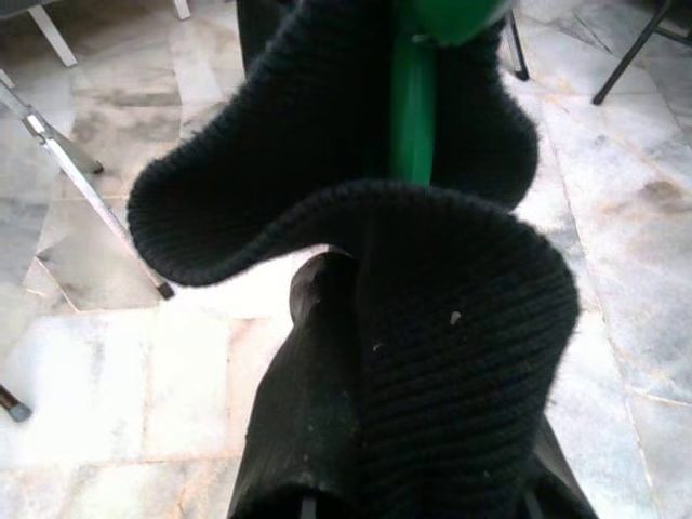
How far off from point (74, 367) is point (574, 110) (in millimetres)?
1271

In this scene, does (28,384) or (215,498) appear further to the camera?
(28,384)

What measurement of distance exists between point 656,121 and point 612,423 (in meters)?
0.776

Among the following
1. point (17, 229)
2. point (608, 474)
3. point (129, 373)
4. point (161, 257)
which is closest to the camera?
point (161, 257)

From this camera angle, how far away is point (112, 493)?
69.8 cm

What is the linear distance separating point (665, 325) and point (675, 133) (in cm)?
53.2

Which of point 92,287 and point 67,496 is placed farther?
point 92,287

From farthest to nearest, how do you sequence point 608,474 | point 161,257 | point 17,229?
1. point 17,229
2. point 608,474
3. point 161,257

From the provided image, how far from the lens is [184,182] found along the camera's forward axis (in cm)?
6.2

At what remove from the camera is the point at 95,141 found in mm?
1139

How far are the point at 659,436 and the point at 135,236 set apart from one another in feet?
2.841

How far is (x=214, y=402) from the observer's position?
0.754 meters

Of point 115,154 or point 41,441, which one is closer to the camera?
point 41,441

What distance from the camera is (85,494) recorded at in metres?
0.701

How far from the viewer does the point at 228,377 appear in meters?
0.777

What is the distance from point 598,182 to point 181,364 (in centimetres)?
96.2

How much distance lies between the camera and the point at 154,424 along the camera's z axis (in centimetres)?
74.3

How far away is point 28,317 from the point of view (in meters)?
0.867

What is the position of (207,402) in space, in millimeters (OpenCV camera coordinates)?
(-246, 244, 755)

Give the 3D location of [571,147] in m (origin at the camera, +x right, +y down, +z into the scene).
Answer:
(0.533, -0.276, 1.033)

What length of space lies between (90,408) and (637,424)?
931mm

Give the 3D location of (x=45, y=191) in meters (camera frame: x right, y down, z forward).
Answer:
(-0.737, -0.174, 1.047)

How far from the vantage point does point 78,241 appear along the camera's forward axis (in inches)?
37.74
